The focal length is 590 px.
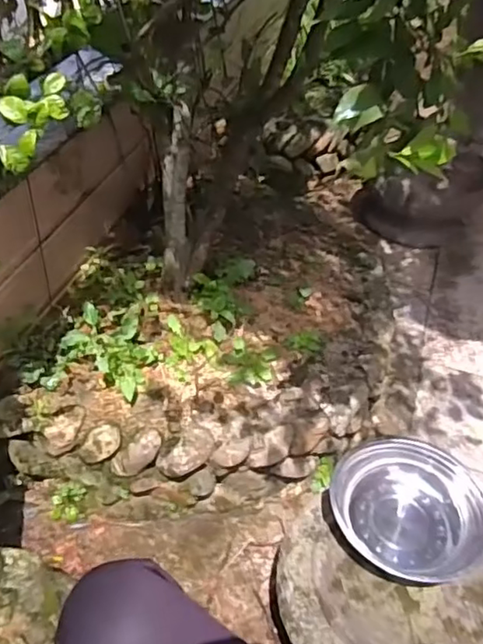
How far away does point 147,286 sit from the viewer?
1.398 meters

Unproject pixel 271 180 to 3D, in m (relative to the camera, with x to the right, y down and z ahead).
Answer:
(0.105, -0.543, 2.333)

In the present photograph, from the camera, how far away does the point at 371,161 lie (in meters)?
0.654

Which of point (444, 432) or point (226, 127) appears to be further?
point (444, 432)

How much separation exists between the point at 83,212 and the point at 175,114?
0.383 metres

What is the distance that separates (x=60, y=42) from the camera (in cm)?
84.6

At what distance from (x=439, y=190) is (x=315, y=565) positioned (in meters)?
1.424

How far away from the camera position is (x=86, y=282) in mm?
1381

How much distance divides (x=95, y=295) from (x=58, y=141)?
36.8 centimetres

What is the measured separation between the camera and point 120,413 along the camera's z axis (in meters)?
1.134

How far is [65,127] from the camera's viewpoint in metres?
1.172

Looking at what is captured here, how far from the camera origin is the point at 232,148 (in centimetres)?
120.3

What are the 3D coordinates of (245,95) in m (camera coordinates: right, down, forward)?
(0.003, -0.438, 1.174)

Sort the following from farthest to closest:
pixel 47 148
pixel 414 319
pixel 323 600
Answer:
pixel 414 319 → pixel 47 148 → pixel 323 600

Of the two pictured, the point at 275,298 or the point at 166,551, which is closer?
the point at 166,551

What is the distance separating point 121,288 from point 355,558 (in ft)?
2.649

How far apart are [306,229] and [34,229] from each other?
821 mm

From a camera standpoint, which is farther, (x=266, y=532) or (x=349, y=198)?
(x=349, y=198)

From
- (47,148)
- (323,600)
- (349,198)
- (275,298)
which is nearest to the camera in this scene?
(323,600)

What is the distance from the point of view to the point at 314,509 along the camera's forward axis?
1022mm

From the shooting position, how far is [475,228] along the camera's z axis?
2.215 metres

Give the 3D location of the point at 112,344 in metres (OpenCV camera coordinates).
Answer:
(-0.259, 0.045, 1.148)

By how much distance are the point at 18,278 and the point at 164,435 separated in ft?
1.388
